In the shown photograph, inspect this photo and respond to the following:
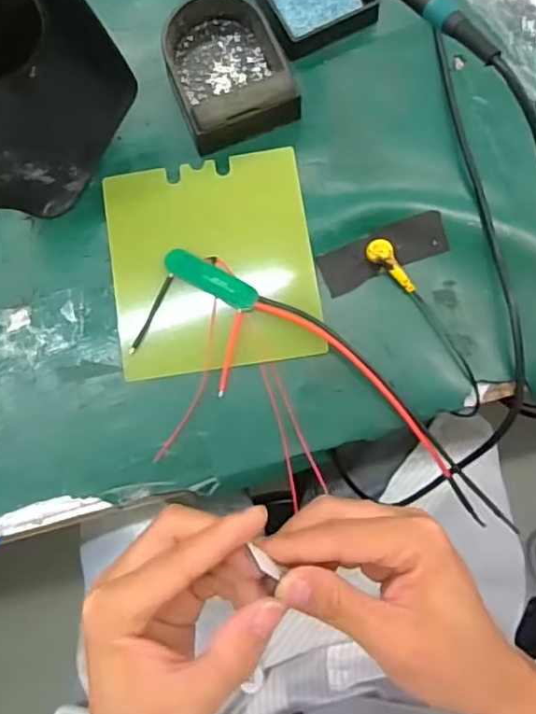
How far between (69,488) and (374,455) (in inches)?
12.55

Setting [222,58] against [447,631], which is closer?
[447,631]

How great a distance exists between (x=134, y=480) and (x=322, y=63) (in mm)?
315

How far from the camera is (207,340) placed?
381mm

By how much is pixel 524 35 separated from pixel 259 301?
0.253 m

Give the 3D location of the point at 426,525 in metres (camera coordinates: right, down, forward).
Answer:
(0.076, 0.080, 0.306)

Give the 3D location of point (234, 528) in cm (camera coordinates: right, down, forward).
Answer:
(-1.6, 7.6, 27.6)

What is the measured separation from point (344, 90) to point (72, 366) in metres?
0.271

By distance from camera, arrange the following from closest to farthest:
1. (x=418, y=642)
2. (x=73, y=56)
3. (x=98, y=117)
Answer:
(x=418, y=642) → (x=73, y=56) → (x=98, y=117)

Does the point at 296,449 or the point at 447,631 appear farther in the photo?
the point at 296,449

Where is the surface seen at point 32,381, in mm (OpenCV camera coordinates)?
(-157, 16, 385)

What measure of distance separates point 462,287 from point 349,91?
161 mm

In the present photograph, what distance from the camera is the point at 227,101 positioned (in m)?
0.362

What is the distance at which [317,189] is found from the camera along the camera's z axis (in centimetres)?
39.0

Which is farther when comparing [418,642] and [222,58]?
[222,58]

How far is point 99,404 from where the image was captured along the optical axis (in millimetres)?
383

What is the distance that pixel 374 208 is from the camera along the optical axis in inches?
15.21

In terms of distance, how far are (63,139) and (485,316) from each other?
30.1 centimetres

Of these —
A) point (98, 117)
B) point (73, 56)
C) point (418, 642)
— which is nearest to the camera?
point (418, 642)

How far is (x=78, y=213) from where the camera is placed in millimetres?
392

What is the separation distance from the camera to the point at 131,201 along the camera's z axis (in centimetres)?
38.9

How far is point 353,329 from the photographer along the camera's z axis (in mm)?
388

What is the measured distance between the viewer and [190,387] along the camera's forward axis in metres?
0.381
